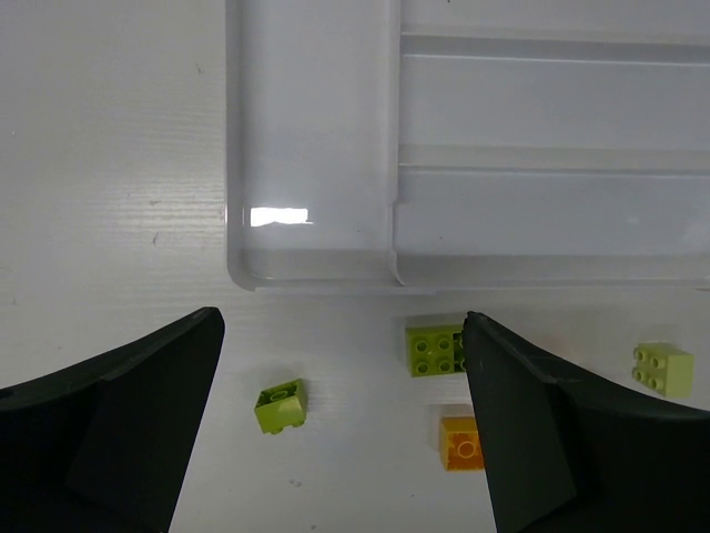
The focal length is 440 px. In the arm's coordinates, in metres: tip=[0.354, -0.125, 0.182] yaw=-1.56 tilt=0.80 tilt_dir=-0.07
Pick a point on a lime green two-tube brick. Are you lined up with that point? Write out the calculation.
Lime green two-tube brick: pixel (435, 349)
Where the gripper would land if lowered straight down: (327, 273)
Offset right in the picture ≈ 0.076 m
Offset up in the picture ≈ -0.053 m
Picture right, in the arm's axes = (cos(yaw), sin(yaw)) = (cos(-1.56), sin(-1.56)) = (0.011, -1.000)
Picture up, in the arm's axes = (-sin(yaw), cos(yaw)) = (1.000, 0.011)
Move = offset right × picture right + offset up × picture up = 0.076 × (0.011, -1.000) + (-0.053) × (1.000, 0.011) = (-0.052, -0.077) m
Target = tip + move = (0.354, -0.125) + (-0.052, -0.077) = (0.302, -0.202) m
Distance to move = √((-0.052)² + (-0.077)²) = 0.093 m
Lined up (within 0.02 m)? 0.093 ≥ 0.02, so no
